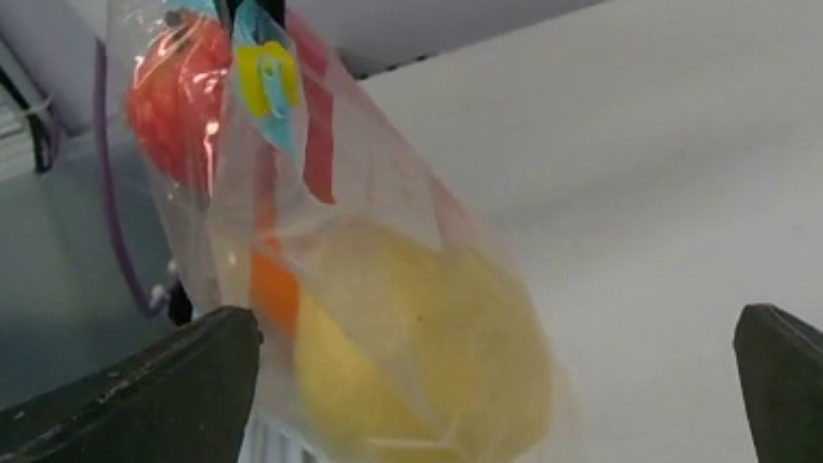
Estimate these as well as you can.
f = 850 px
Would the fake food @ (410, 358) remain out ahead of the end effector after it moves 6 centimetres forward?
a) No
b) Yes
a
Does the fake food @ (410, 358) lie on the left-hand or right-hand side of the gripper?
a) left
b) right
a
